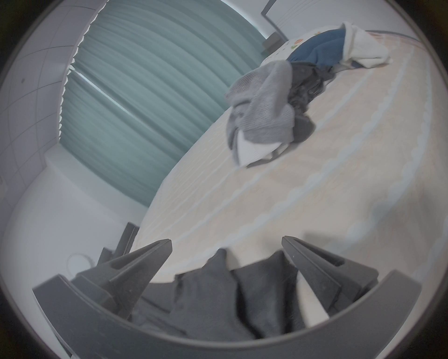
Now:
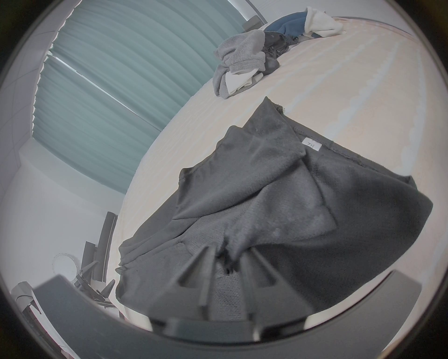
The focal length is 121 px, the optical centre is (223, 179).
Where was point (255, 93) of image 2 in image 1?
[275, 185]
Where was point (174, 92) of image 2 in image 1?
[196, 116]
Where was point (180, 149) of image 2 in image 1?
[187, 215]
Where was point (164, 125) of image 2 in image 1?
[186, 148]
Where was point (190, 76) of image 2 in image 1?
[212, 99]
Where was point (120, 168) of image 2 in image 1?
[143, 184]
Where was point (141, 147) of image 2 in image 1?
[163, 167]
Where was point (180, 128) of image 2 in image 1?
[194, 175]
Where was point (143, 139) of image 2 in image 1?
[166, 160]
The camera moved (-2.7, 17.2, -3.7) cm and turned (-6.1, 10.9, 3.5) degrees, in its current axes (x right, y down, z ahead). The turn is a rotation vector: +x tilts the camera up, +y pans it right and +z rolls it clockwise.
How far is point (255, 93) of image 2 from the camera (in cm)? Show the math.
In image 1: (275, 185)
Lens distortion: too large to triangulate
Estimated depth ≈ 22.1 cm
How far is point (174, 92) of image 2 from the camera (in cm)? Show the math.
In image 1: (196, 116)
Lens distortion: too large to triangulate
Estimated depth ≈ 115.4 cm
